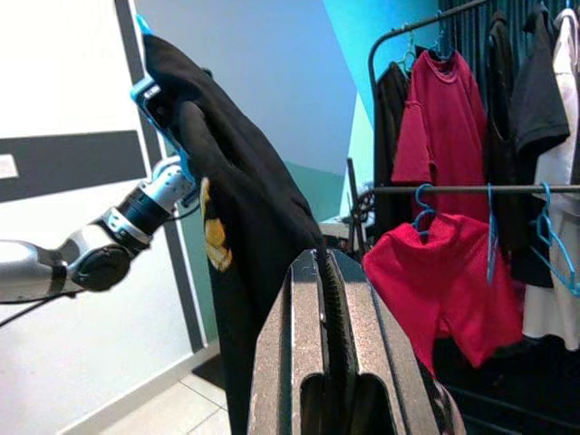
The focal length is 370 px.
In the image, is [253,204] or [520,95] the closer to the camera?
[253,204]

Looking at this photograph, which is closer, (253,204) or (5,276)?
(253,204)

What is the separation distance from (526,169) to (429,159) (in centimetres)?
21.1

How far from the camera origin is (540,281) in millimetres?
823

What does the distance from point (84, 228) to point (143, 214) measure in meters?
0.067

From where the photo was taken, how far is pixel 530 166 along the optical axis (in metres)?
0.821

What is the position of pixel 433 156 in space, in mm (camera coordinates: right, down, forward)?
(378, -145, 974)

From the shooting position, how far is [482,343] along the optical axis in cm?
86.8

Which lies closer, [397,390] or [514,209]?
[397,390]

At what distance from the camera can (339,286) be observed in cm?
8.4

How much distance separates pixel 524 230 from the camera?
815 mm

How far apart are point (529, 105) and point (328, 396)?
94.4 cm

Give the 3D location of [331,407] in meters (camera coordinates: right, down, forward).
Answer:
(0.007, 0.037, 0.068)

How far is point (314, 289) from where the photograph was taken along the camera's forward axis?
8.1cm

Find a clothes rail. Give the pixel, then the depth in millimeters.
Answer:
(471, 189), 844 millimeters

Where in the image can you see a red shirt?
(443, 273)

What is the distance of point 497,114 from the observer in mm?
938

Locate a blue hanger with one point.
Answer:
(137, 91)

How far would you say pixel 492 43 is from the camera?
100.3 cm

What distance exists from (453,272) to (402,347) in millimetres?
861
